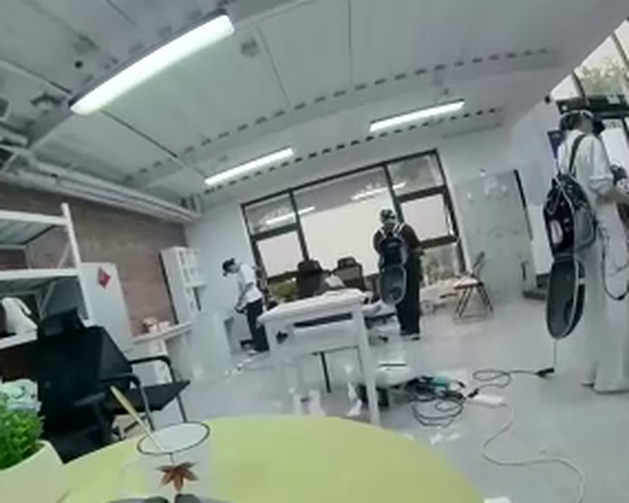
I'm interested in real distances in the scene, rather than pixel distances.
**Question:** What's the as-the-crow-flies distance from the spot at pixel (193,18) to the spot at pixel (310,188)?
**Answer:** 3.51 m

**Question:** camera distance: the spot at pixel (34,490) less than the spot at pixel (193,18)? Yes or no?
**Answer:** yes

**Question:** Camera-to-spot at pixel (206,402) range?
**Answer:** 3.12 m

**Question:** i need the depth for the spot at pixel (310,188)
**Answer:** 5.71 m

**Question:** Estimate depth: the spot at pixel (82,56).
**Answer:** 2.13 m

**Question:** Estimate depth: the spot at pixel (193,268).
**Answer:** 5.63 m

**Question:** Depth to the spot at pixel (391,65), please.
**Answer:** 4.12 m

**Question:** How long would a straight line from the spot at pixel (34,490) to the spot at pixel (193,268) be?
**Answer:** 5.66 m

